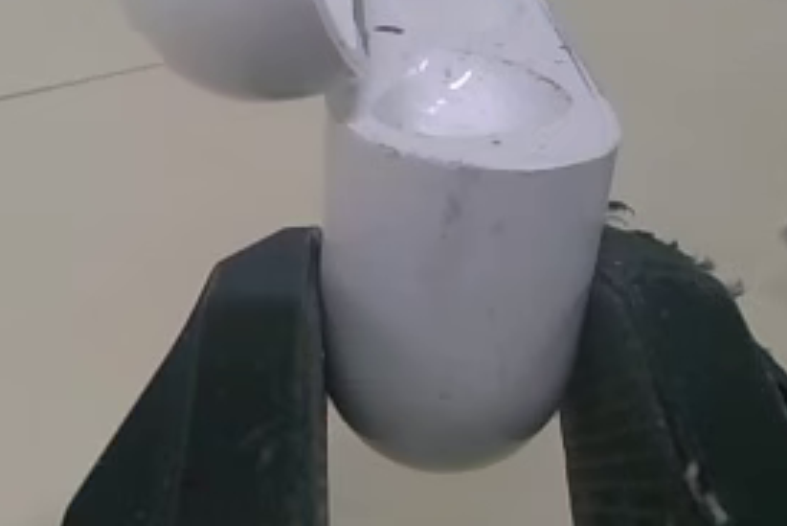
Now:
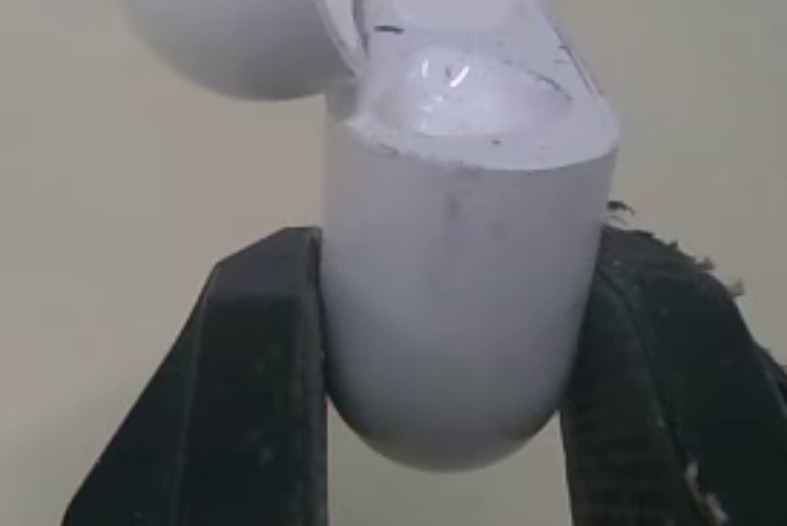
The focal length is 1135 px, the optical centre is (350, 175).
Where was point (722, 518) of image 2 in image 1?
on the gripper
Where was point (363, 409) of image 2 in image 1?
on the gripper
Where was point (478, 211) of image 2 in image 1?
moved
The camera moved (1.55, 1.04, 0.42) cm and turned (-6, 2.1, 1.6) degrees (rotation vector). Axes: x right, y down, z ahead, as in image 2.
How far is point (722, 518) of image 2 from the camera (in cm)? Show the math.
In image 1: it moves with the camera, so can't triangulate
Depth ≈ 6.2 cm
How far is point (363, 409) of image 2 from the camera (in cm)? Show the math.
In image 1: it moves with the camera, so can't triangulate
Depth ≈ 8.2 cm
